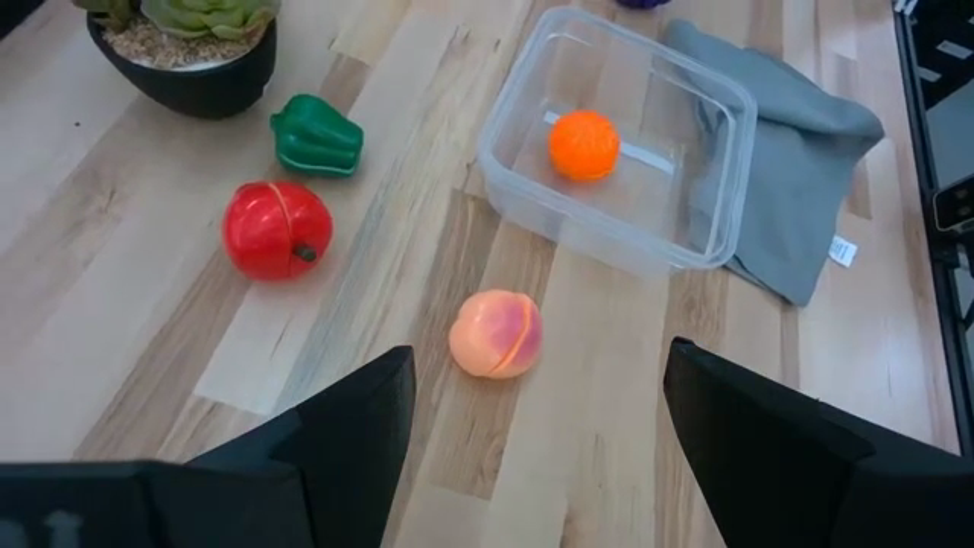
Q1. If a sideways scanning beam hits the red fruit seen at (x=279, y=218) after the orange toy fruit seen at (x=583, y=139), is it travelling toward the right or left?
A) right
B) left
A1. B)

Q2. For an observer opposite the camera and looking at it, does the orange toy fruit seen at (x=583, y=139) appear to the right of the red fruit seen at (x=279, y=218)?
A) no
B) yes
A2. A)

